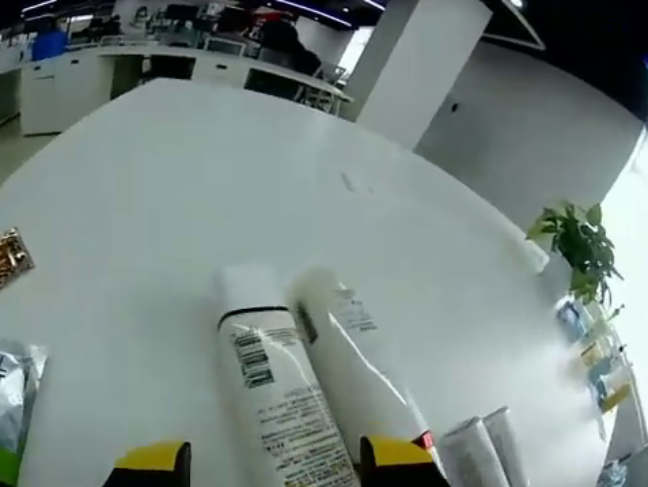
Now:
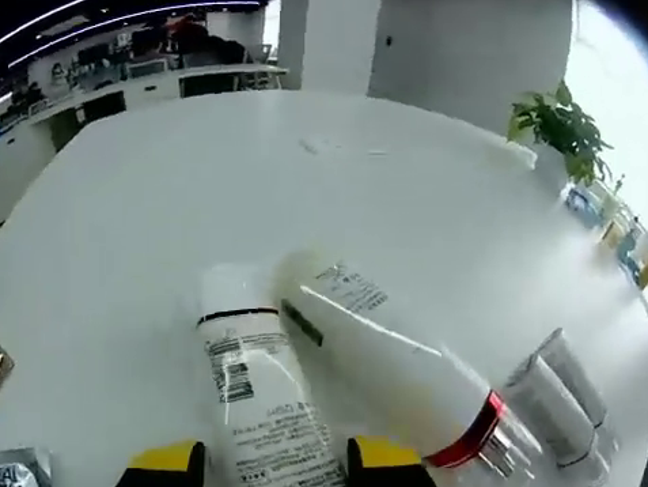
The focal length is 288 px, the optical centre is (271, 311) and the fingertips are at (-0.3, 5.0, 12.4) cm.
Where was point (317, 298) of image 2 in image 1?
[322, 308]
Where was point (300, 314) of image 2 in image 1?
[308, 316]
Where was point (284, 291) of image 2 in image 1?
[301, 295]
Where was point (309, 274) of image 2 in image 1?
[323, 288]
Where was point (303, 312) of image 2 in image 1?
[311, 315]
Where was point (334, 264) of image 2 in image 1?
[346, 288]
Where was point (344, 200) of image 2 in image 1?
[363, 240]
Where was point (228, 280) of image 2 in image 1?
[255, 277]
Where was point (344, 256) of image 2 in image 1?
[355, 284]
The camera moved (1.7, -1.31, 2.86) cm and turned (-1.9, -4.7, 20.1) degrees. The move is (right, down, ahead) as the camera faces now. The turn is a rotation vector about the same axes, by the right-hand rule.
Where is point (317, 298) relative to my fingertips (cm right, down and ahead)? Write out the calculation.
Same point in image 1: (322, 308)
Lens distortion: small
Corrected for the turn = (322, 308) rotated by (1.9, 4.7, -20.1) degrees = (340, 277)
Disparity in x = 340 − 317 = 23 px
Pixels from centre = 340 − 271 = 69 px
Depth = (focal length × move right − pixels from centre × move ahead) ÷ disparity = (288 × 1.7 − 69 × 2.86) ÷ 23 = (489.6 − 197.34) ÷ 23 = 292.26 ÷ 23 = 12.7 cm
Right of the camera = (x − centre x) × depth ÷ focal length = (317 − 271) × 12.7 ÷ 288 = 2.0 cm
Down from the camera = (y − centre y) × depth ÷ focal length = (298 − 311) × 12.7 ÷ 288 = -0.6 cm
Offset = (right, down, depth) − fingertips = (2.0, -0.6, 12.7) − (-0.3, 5.0, 12.4) = (2.3, -5.6, 0.3) cm
Is that point where the fingertips would close? no
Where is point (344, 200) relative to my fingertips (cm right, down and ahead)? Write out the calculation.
Same point in image 1: (363, 240)
Lens distortion: too large to triangulate
Estimated depth ≈ 24.9 cm
Right of the camera ≈ 6.8 cm
Down from the camera ≈ -10.4 cm
Offset = (right, down, depth) − fingertips = (6.8, -10.4, 24.9) − (-0.3, 5.0, 12.4) = (7.1, -15.4, 12.5) cm
Is that point where the fingertips would close? no
